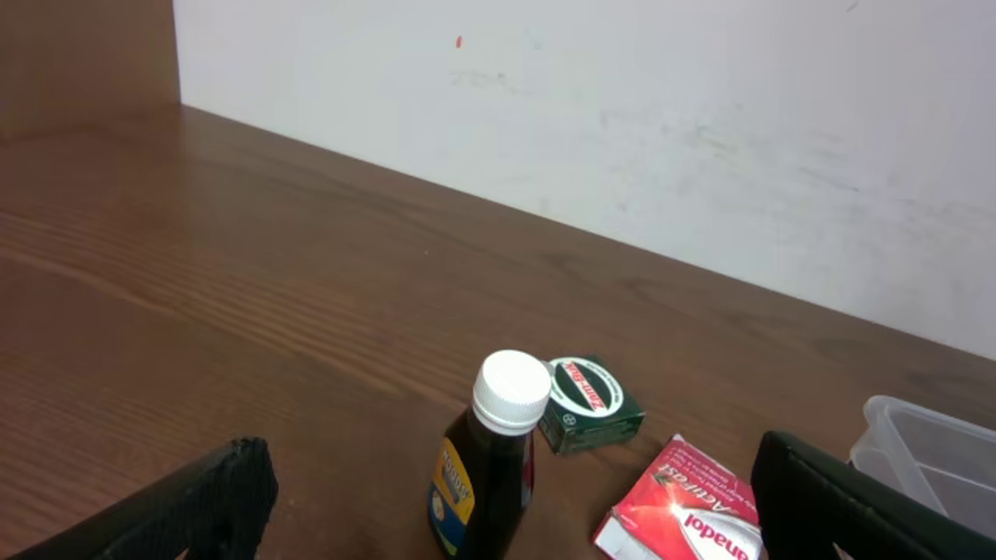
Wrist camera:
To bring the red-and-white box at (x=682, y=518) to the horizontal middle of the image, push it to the left.
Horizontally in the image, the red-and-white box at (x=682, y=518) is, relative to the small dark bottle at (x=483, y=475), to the right.
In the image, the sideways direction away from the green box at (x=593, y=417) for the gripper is left.
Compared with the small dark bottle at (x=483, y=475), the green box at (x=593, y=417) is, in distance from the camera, farther.
